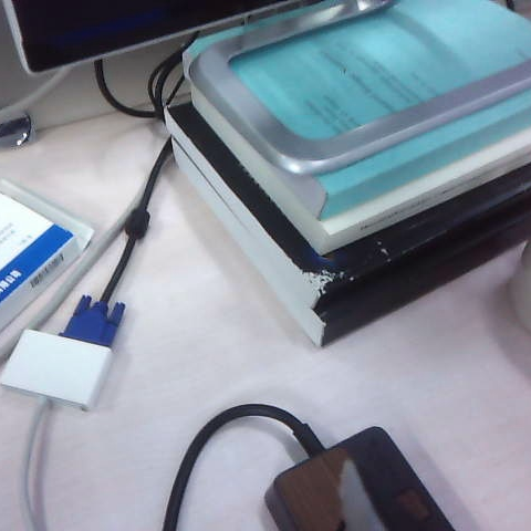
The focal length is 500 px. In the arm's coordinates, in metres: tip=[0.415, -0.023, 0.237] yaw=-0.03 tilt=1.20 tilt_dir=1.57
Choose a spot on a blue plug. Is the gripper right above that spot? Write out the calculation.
Blue plug: pixel (93, 323)
Spot straight below the gripper: below the image
Offset right in the image: about -0.073 m
Offset up in the image: about 0.154 m
Image right, in the arm's axes = (cos(yaw), sin(yaw)) = (cos(-0.03), sin(-0.03)) = (1.000, -0.030)
Image up, in the arm's axes = (-sin(yaw), cos(yaw)) = (0.030, 1.000)
Move = offset right * image right + offset up * image up = -0.073 * (1.000, -0.030) + 0.154 * (0.030, 1.000) = (-0.068, 0.156) m
Goal = tip + move = (0.415, -0.023) + (-0.068, 0.156) = (0.347, 0.133) m
Length of the move = sqrt((-0.068)^2 + 0.156^2) = 0.170 m
Lined up (within 0.02 m)? 0.170 >= 0.02, so no
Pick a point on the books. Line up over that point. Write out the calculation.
Books: pixel (354, 188)
Spot straight below the gripper: below the image
Offset right in the image: about 0.096 m
Offset up in the image: about 0.203 m
Image right, in the arm's axes = (cos(yaw), sin(yaw)) = (cos(-0.03), sin(-0.03)) = (1.000, -0.030)
Image up, in the arm's axes = (-sin(yaw), cos(yaw)) = (0.030, 1.000)
Move = offset right * image right + offset up * image up = 0.096 * (1.000, -0.030) + 0.203 * (0.030, 1.000) = (0.102, 0.200) m
Goal = tip + move = (0.415, -0.023) + (0.102, 0.200) = (0.517, 0.177) m
Length of the move = sqrt(0.102^2 + 0.200^2) = 0.225 m
Lined up before the move (within 0.02 m)? 0.225 >= 0.02, so no
